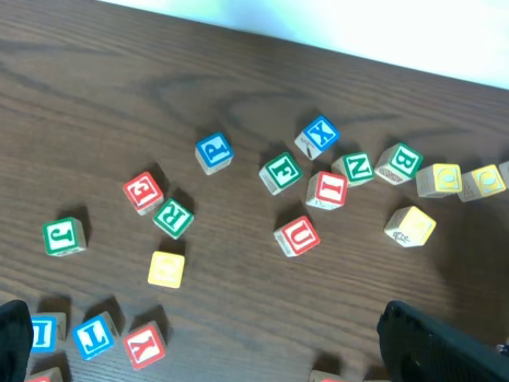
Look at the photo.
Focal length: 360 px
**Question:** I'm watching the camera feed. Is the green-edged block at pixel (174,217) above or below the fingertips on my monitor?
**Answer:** In the image, the green-edged block at pixel (174,217) is above the fingertips.

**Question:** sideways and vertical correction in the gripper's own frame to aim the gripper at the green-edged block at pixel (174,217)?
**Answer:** Move the gripper 27 mm to the left and 97 mm down.

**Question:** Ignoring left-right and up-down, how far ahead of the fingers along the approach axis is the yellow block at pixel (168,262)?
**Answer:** Looks like 204 mm.

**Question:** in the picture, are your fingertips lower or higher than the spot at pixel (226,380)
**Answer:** In the picture, the fingertips appear higher than the spot at pixel (226,380).

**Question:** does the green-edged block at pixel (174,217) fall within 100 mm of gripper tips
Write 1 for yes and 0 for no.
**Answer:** 0

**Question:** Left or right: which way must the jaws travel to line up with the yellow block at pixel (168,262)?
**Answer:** Pretty sure it's left.

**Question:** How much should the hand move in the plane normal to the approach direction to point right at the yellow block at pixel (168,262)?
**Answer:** Aligning the claw with the yellow block at pixel (168,262) in the gripper's frame takes 33 mm to the left and 131 mm down.

